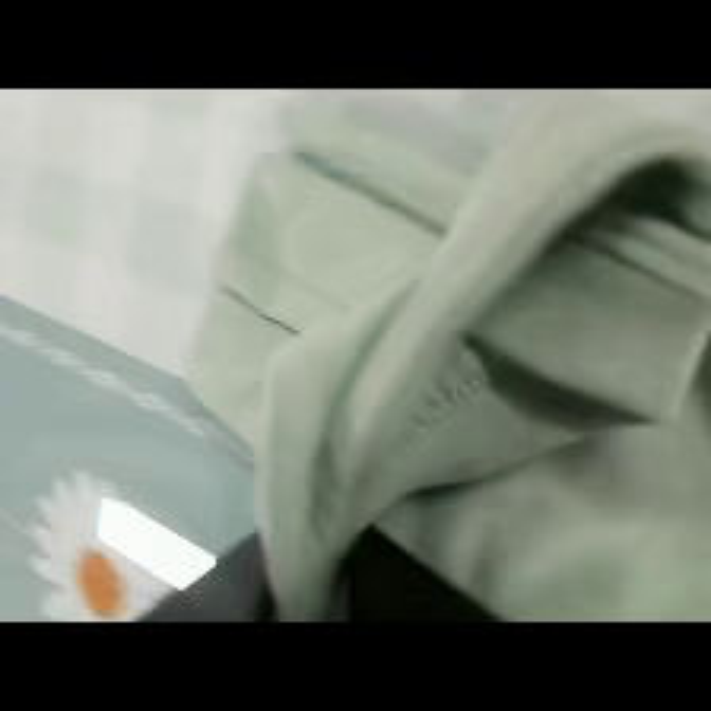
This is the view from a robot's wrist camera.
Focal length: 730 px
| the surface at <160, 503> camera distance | 40.2 cm |
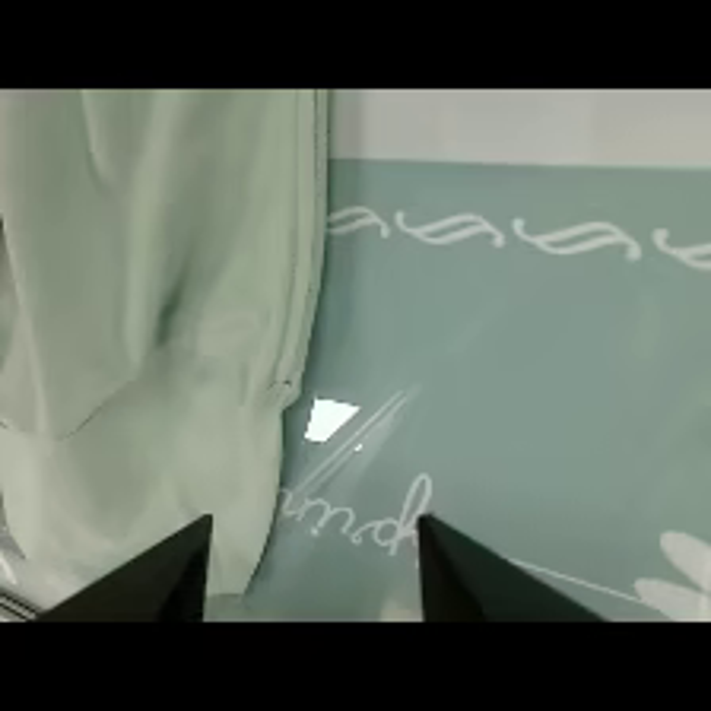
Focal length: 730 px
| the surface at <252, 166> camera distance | 25.4 cm |
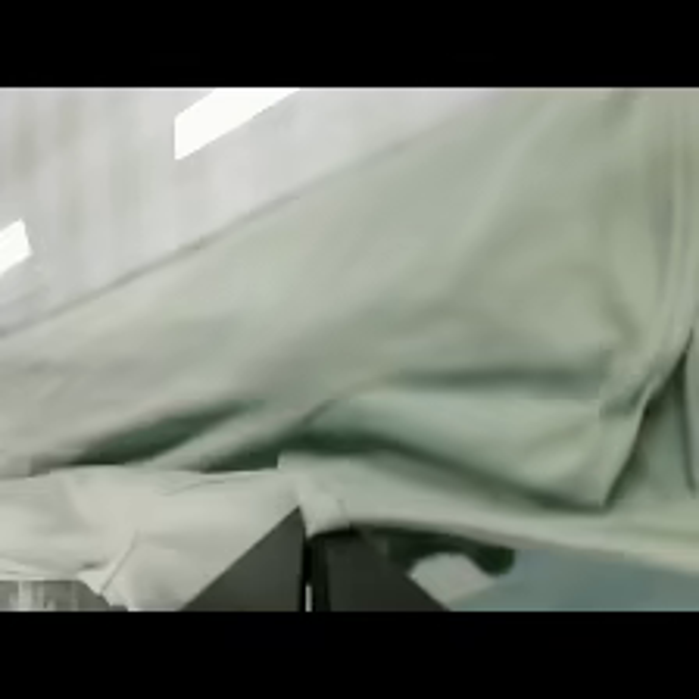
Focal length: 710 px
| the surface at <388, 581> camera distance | 14.4 cm |
